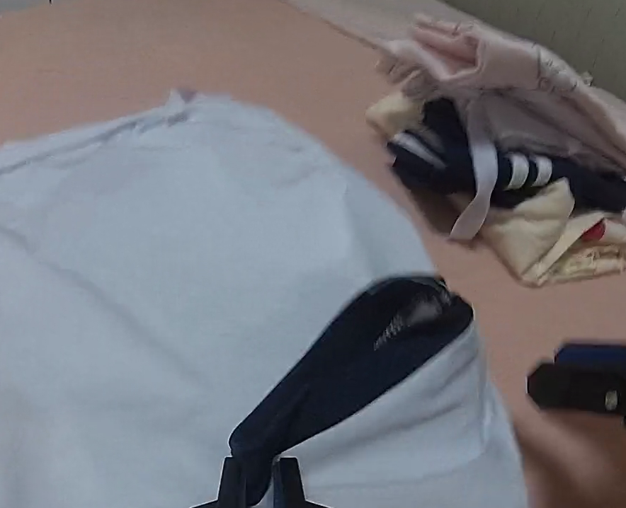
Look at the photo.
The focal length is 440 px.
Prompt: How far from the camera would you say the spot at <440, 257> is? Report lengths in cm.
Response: 26.3 centimeters

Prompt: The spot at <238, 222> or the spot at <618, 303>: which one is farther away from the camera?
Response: the spot at <618, 303>

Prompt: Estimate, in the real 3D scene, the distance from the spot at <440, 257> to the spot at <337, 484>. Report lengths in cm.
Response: 17.2 centimeters

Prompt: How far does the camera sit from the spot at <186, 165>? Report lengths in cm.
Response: 24.2 centimeters

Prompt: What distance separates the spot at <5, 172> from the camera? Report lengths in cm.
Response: 22.8 centimeters

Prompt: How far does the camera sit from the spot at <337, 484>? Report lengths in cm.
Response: 12.3 centimeters

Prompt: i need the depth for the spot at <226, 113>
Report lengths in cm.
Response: 28.3 centimeters

